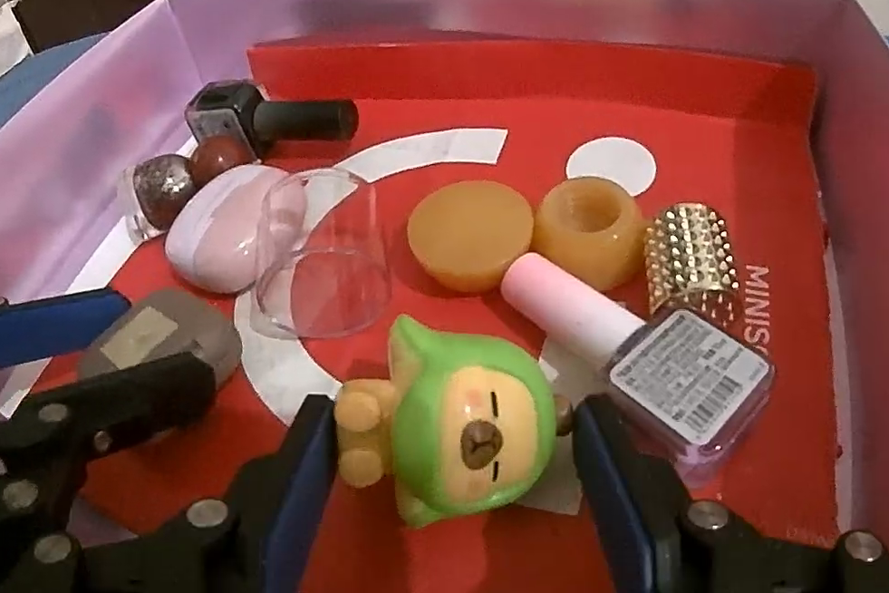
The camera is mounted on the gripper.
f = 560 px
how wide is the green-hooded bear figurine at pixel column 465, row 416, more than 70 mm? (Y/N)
N.
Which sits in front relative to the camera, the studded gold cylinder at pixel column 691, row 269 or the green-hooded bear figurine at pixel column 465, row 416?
The green-hooded bear figurine.
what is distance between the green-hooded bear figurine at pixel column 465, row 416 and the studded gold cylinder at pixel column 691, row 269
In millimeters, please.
About 73 mm.
